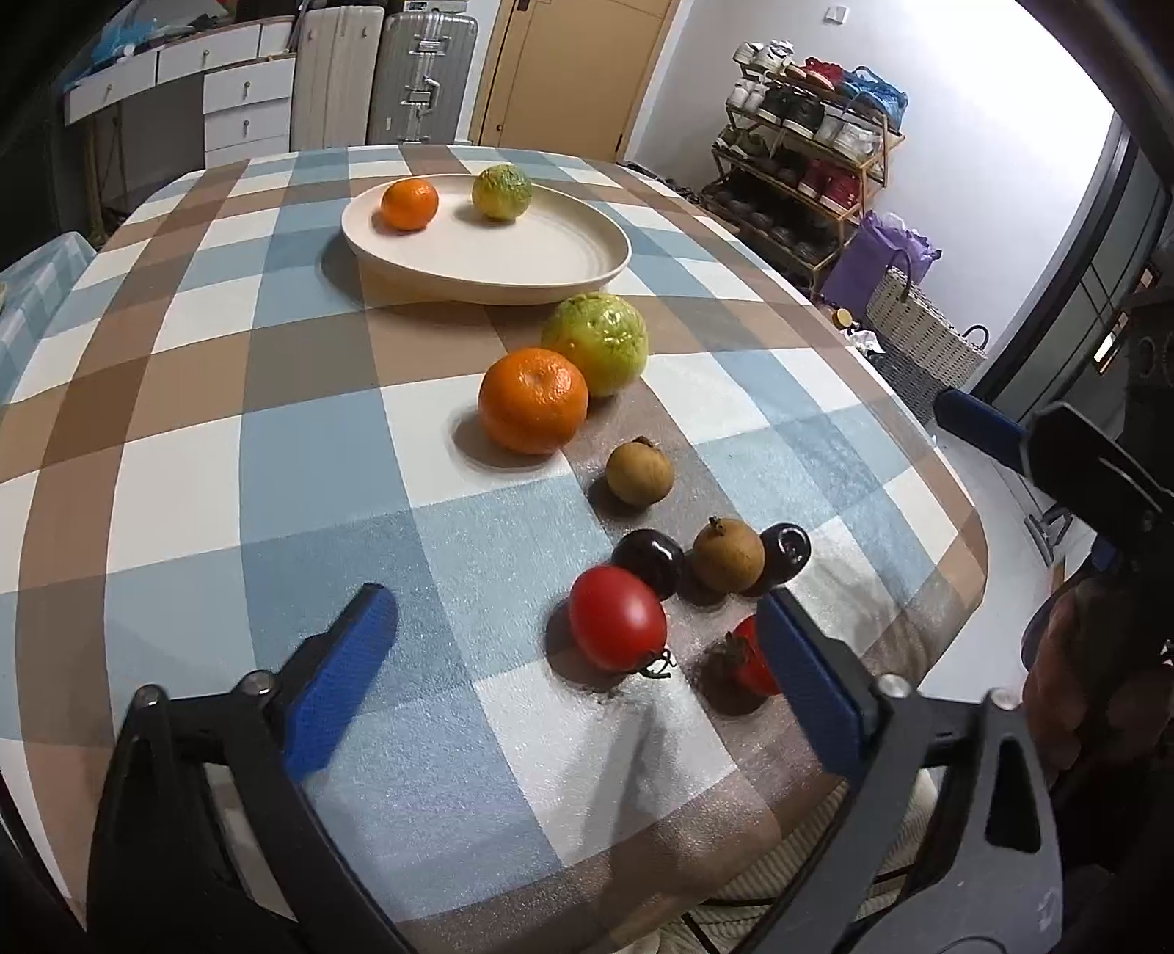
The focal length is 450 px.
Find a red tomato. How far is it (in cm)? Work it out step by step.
Pixel: (617, 617)
Opposite edges: (577, 643), (653, 593)
Span in the image = √((653 - 577)² + (643 - 593)²) = 91 px
Real span ≈ 2.7 cm
Distance = focal length × real span / span in the image = 450 × 2.7 / 91 = 13.4 cm
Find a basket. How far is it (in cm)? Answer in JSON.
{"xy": [902, 312], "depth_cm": 82.5}
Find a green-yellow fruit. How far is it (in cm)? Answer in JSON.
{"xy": [503, 194], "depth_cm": 28.8}
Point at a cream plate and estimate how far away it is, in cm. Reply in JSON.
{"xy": [560, 249], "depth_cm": 30.6}
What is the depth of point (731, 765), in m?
0.120
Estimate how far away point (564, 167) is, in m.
0.496
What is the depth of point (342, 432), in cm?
16.4
